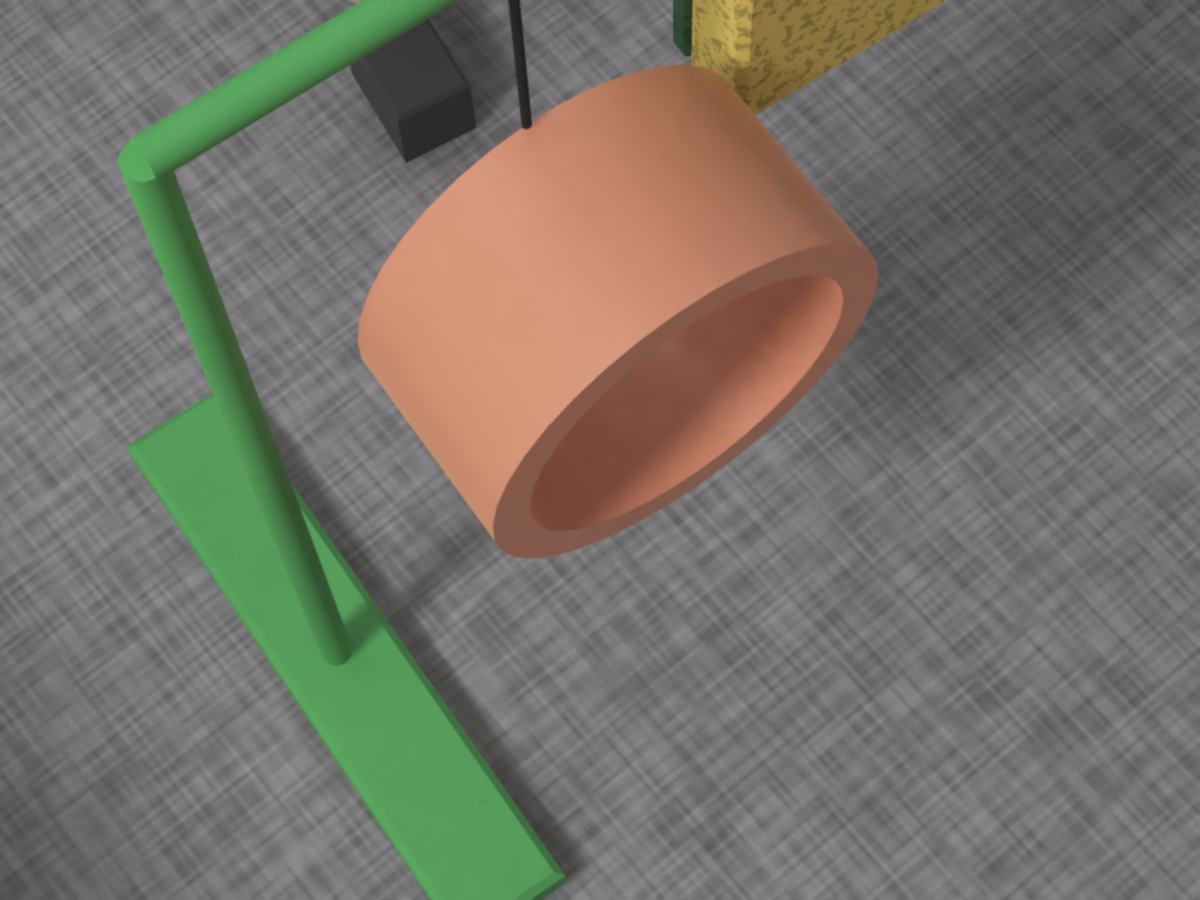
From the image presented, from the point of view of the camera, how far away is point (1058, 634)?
0.645 meters

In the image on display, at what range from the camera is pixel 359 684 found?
0.631 m

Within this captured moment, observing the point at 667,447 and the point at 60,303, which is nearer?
the point at 667,447

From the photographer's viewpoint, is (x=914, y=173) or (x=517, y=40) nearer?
(x=517, y=40)

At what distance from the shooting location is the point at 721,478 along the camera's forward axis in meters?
0.663

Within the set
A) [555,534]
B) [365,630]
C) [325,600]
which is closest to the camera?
[555,534]

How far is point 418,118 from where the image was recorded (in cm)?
68.3

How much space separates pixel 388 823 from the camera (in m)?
0.618

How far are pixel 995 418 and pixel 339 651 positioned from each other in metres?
0.184

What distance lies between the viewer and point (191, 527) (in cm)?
64.9

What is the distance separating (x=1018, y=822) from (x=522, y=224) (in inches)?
9.50

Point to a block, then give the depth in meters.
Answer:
[417,91], 0.681 meters

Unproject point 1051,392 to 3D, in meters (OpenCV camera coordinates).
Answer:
(0.120, -0.015, 0.670)

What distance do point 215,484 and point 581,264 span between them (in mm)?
221

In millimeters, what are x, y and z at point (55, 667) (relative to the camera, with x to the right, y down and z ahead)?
(-140, 56, 648)

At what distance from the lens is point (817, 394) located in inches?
26.44

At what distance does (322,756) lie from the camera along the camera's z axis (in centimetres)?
63.7

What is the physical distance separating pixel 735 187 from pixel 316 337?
0.774 feet
